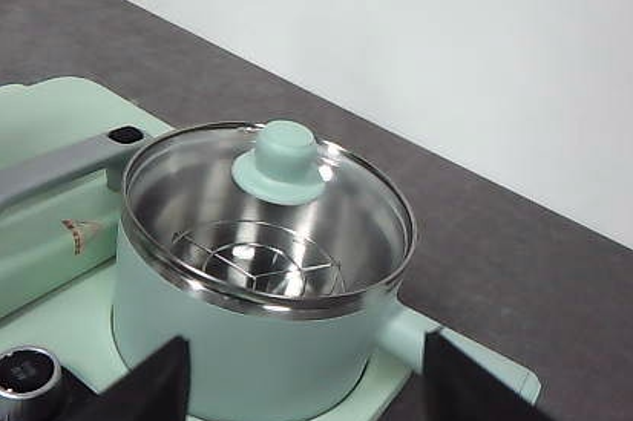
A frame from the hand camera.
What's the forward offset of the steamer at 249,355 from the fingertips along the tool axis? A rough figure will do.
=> Close to 17 centimeters.
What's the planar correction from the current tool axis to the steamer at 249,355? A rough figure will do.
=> Move 3 centimeters left and 12 centimeters down.
